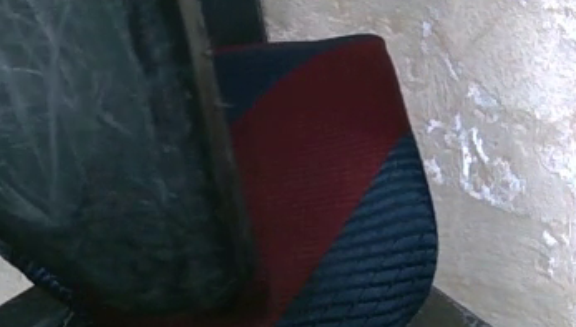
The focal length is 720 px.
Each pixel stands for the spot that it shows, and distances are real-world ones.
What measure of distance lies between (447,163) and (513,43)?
0.031 m

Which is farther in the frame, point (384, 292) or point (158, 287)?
point (384, 292)

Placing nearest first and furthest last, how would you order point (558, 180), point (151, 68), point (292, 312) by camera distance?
point (151, 68)
point (292, 312)
point (558, 180)

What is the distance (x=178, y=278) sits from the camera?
7.3cm

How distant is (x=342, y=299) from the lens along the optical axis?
0.295 ft

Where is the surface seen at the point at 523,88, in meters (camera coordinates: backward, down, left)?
(-0.159, -0.017, -0.052)

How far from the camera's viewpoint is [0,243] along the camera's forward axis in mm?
74

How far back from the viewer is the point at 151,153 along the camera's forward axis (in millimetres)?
65

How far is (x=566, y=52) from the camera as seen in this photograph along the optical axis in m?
0.159

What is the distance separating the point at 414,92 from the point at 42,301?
94 millimetres

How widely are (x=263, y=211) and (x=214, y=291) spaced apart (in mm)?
16

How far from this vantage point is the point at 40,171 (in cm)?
6.6

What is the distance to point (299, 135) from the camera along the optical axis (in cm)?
9.2

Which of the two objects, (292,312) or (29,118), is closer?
(29,118)

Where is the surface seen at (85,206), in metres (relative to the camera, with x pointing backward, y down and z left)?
(-0.068, 0.004, 0.019)

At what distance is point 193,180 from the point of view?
6.8cm

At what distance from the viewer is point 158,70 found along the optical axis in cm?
6.2

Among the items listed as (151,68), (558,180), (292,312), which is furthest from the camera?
(558,180)

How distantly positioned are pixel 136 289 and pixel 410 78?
0.337 ft

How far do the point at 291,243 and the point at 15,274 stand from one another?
96mm

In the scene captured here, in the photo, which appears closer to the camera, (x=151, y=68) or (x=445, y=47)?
(x=151, y=68)

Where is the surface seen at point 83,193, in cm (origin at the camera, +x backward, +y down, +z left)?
(-6.7, 0.3, 1.9)
